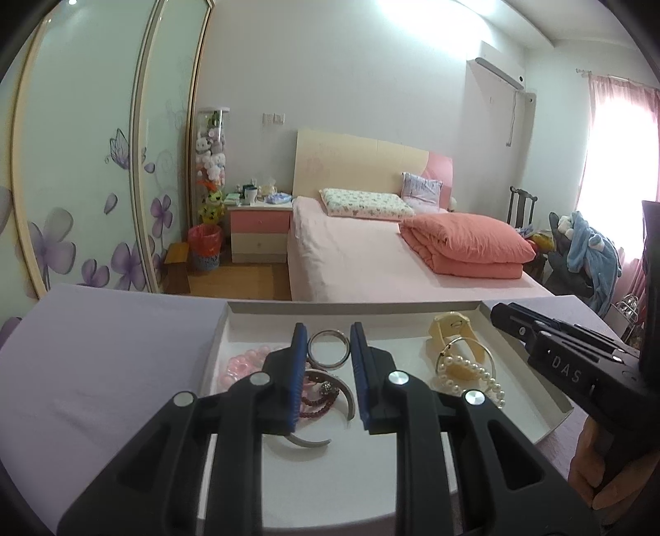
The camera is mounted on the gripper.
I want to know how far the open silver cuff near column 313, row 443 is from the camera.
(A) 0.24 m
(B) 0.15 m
(B)
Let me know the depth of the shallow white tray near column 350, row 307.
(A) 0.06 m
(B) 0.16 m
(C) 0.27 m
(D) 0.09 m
(C)
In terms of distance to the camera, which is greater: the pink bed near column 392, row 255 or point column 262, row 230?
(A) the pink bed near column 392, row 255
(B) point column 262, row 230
(B)
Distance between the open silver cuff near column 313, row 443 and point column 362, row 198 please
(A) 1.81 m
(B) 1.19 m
(A)
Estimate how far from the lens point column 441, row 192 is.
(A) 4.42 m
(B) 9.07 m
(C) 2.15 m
(C)
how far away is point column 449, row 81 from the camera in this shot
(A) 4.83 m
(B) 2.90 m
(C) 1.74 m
(C)
